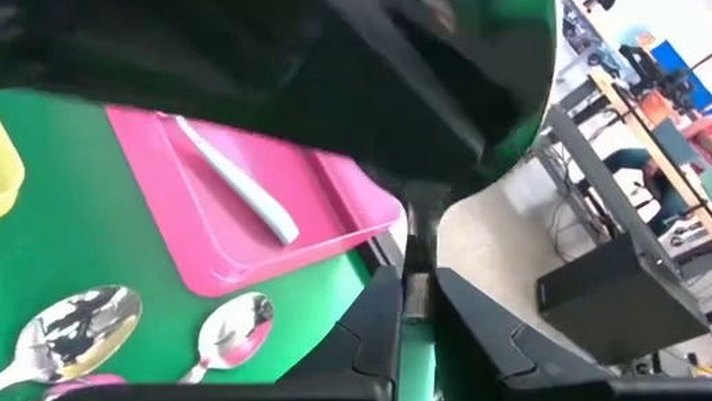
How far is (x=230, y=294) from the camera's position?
12.89 inches

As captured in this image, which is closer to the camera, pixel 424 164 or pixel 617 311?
pixel 424 164

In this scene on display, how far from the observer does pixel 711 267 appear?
7.069 ft

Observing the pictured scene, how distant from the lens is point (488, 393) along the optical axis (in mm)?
69

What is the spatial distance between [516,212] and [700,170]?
100.7 cm

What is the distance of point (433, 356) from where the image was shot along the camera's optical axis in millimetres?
94

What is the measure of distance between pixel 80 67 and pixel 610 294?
2.341 m

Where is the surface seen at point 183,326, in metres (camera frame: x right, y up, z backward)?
(-0.112, -0.082, -0.296)

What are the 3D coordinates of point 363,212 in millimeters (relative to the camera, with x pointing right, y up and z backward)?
(8, -11, -428)

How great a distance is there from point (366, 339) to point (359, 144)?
32mm

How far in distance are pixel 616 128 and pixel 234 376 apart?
9.954 ft

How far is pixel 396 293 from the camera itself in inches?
3.51

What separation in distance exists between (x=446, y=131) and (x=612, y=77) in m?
2.964

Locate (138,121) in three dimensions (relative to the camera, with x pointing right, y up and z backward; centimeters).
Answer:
(-14.8, 5.4, -31.4)

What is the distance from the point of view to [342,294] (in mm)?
394

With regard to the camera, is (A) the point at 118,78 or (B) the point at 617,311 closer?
(A) the point at 118,78

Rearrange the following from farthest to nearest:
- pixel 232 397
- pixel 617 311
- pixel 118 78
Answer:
1. pixel 617 311
2. pixel 118 78
3. pixel 232 397

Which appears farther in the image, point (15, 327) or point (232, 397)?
point (15, 327)

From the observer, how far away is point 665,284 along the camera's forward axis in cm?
193.6

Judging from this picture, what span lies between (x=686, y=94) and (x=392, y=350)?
11.152 ft

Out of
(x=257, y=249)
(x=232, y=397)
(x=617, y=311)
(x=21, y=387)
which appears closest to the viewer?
(x=232, y=397)

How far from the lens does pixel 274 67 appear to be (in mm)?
66

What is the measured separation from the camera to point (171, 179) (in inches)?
11.58
